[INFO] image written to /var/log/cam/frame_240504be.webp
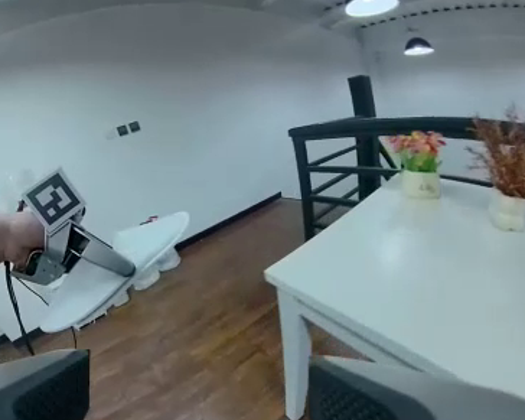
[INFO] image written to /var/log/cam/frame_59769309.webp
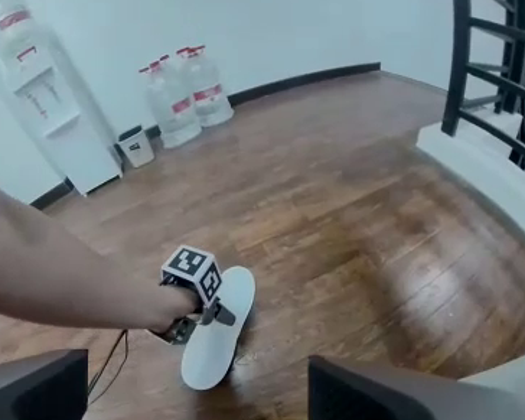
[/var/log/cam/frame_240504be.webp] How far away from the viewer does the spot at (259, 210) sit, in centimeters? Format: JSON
{"result_cm": 300.8}

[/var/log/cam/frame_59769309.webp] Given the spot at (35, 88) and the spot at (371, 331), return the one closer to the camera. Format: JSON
{"result": "spot at (371, 331)"}

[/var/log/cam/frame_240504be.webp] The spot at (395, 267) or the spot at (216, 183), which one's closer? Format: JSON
{"result": "spot at (395, 267)"}

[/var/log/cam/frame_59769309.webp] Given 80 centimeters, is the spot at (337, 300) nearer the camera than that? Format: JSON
{"result": true}

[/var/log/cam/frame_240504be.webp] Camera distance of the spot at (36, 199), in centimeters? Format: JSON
{"result_cm": 17.8}

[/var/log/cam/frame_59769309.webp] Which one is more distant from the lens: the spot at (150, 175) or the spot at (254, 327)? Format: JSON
{"result": "spot at (150, 175)"}

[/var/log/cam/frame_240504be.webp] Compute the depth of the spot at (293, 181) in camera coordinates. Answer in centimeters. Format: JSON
{"result_cm": 340.2}

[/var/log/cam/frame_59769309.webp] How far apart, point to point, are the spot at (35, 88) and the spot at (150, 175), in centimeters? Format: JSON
{"result_cm": 103.6}

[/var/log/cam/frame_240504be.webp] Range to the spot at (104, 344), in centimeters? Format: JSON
{"result_cm": 108.1}

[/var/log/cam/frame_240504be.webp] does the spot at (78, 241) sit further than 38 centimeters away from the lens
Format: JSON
{"result": false}

